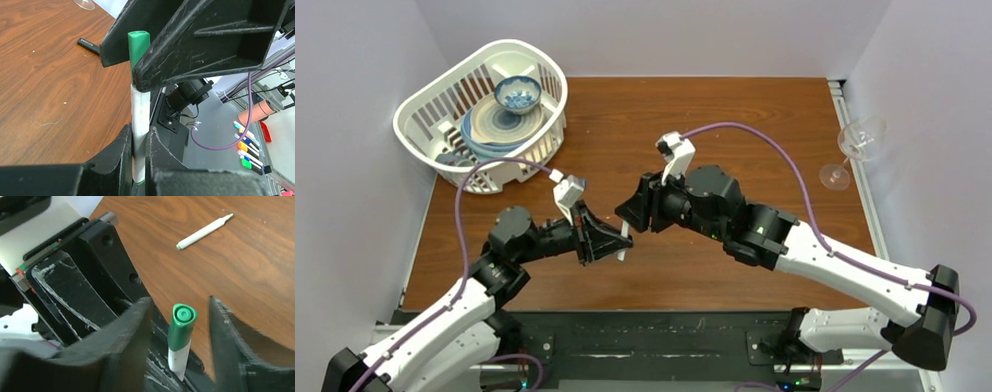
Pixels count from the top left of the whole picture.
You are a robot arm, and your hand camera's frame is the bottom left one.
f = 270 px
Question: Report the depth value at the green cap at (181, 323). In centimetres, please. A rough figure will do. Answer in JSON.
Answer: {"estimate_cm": 13}

